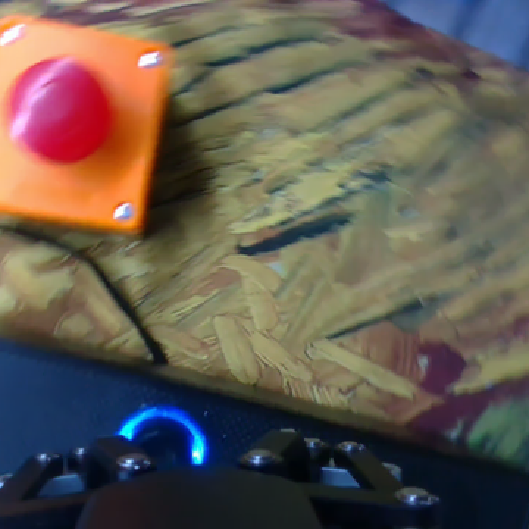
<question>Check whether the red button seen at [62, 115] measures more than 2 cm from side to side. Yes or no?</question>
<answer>yes</answer>
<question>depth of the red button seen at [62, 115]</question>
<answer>250 mm</answer>
